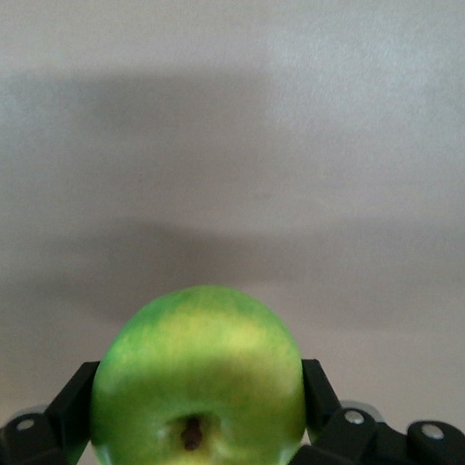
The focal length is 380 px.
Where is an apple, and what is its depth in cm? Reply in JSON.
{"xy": [199, 382], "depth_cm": 11.6}
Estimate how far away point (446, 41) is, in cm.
19.9
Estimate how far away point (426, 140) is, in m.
0.218
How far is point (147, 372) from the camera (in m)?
0.117
